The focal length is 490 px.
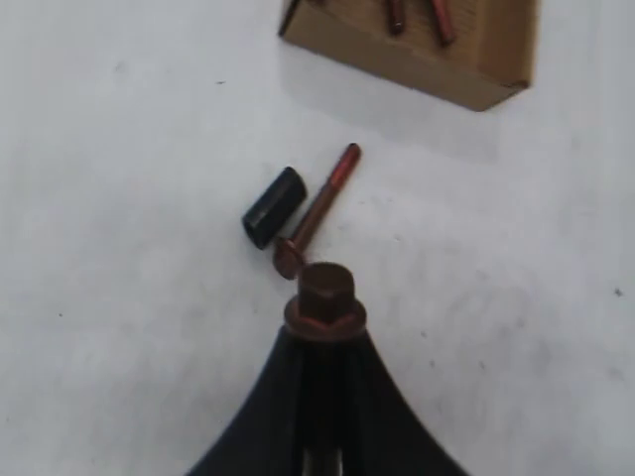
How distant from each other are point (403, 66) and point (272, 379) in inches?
8.16

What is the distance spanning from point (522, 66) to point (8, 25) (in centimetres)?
25.6

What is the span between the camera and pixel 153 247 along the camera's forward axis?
227 millimetres

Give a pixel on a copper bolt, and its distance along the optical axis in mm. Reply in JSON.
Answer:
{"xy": [326, 296], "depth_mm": 98}

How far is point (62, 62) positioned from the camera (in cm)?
23.0

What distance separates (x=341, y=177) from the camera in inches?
9.88

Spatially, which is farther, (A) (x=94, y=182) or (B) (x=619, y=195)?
(B) (x=619, y=195)

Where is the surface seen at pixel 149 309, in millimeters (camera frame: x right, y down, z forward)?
(-76, 42, 221)

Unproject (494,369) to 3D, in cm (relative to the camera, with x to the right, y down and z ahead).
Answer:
(9.5, 8.2, 26.6)

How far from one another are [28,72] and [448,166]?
0.22m

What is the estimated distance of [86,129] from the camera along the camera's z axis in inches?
9.03

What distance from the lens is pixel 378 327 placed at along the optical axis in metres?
0.25

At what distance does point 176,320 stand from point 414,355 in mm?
122

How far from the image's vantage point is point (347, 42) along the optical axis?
248 mm

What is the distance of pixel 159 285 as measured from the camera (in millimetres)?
224

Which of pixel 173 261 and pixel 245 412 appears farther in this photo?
pixel 173 261

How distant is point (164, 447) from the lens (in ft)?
0.70
